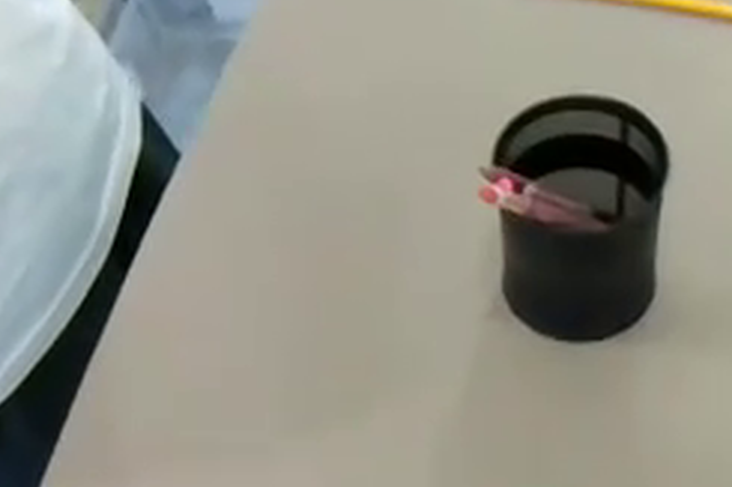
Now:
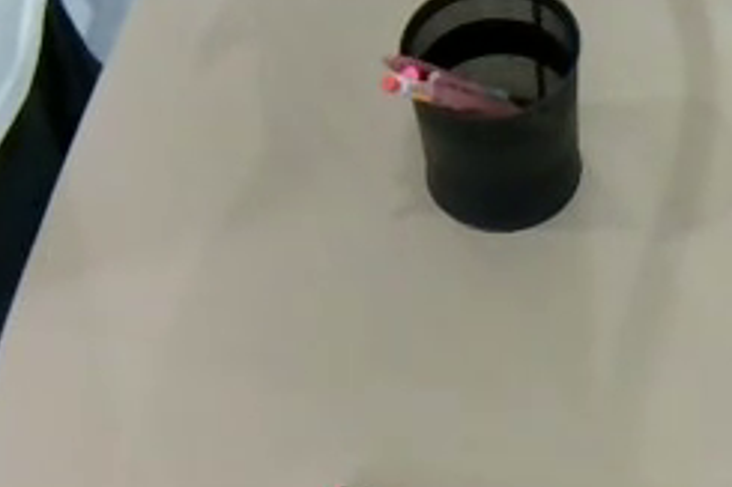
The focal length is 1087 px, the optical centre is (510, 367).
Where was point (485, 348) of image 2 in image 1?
[557, 456]
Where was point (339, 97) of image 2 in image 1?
[418, 199]
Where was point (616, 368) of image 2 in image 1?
[685, 483]
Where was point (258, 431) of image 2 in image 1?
out of view
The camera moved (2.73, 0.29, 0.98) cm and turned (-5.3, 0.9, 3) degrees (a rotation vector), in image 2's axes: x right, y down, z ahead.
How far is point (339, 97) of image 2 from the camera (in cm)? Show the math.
Match in image 1: (418, 199)
Lens distortion: too large to triangulate
Depth by eye ~ 59.2 cm
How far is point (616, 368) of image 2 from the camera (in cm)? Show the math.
Match in image 1: (685, 483)
Lens distortion: small
Without the rotation = (685, 483) rotated by (5.3, -0.9, -3) degrees = (670, 373)
Shift in x = 670 - 616 = 54 px
Pixels from centre = 670 - 510 = 160 px
Depth = (focal length * move right - pixels from centre * move ahead) / shift = (1087 * 2.73 - 160 * 0.98) / 54 = (2967.51 - 156.8) / 54 = 2810.71 / 54 = 52.1 cm
